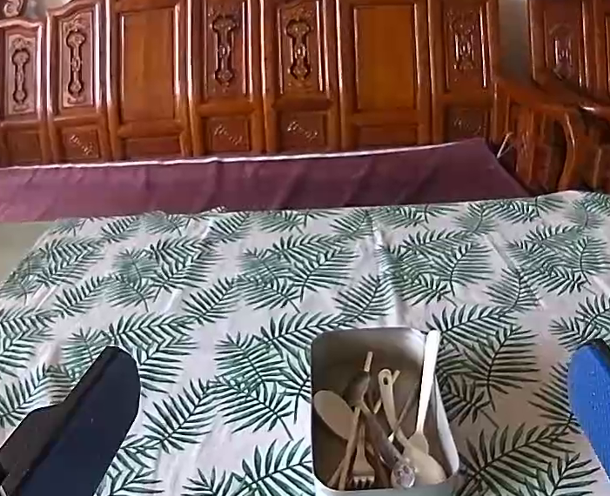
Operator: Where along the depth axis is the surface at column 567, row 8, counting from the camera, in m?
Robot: 1.38 meters
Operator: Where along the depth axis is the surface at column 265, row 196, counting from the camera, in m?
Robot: 1.25 meters
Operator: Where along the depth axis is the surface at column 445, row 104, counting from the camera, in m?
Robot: 1.49 meters
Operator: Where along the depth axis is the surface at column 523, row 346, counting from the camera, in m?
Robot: 0.60 meters
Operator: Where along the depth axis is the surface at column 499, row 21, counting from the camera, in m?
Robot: 1.41 meters
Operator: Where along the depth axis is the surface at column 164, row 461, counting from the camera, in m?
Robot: 0.49 meters
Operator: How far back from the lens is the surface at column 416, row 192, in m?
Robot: 1.21 meters
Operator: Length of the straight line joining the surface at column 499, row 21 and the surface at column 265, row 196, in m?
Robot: 0.87 meters
